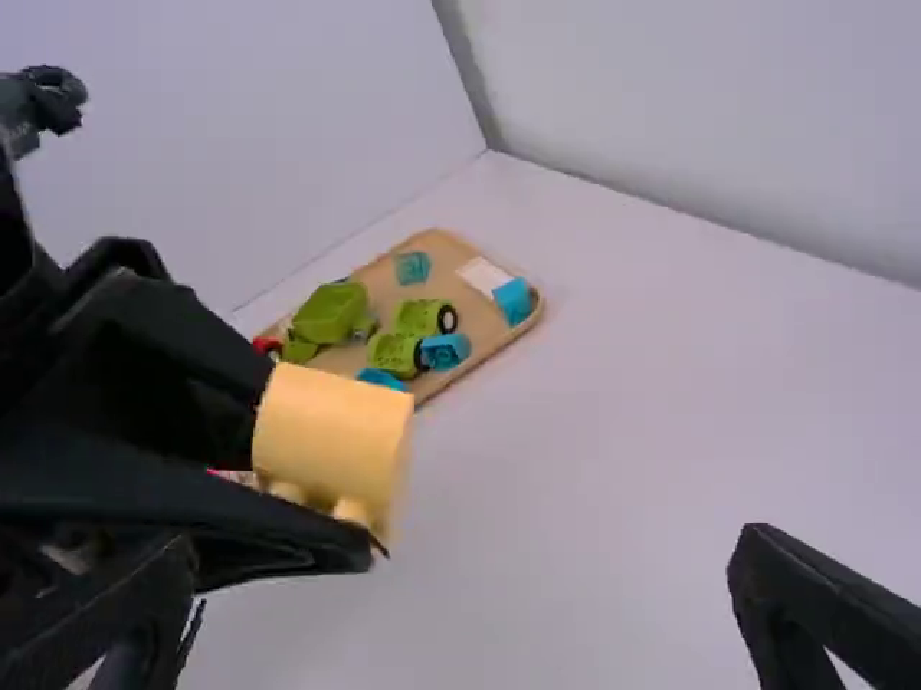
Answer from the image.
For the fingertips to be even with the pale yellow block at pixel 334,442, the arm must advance 29mm.
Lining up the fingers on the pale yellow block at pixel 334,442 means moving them 28mm to the left and 3mm up.
